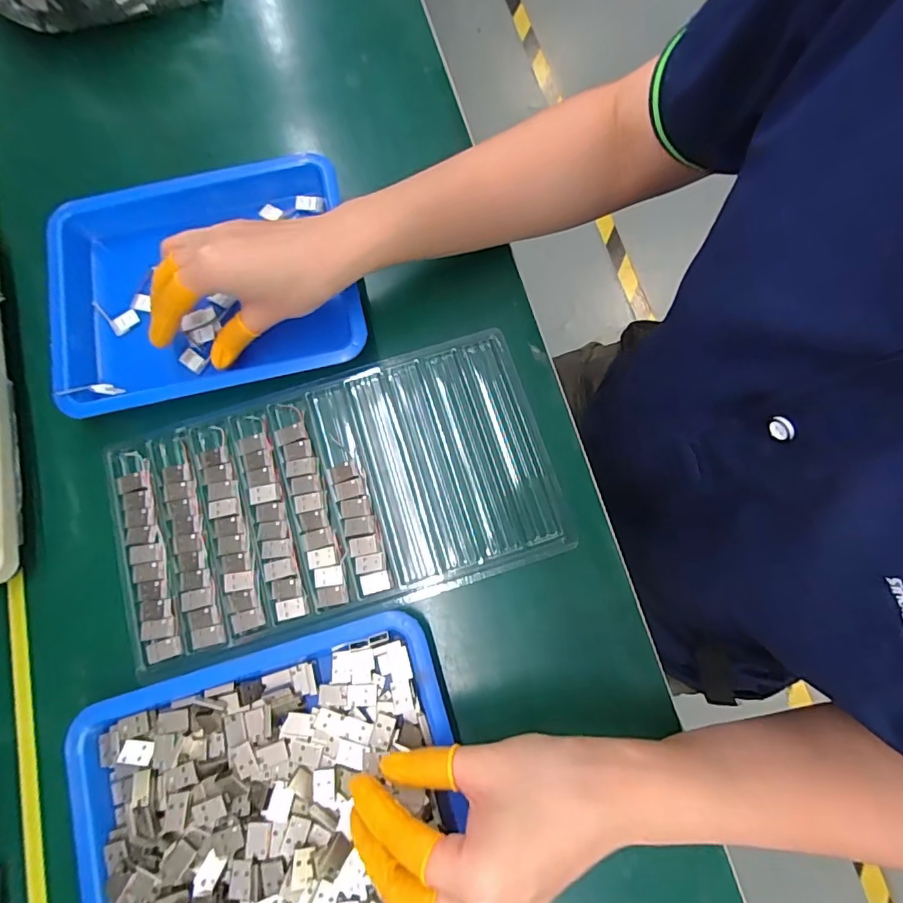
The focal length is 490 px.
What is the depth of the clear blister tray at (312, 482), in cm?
33.4
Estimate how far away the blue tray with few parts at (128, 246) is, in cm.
36.6
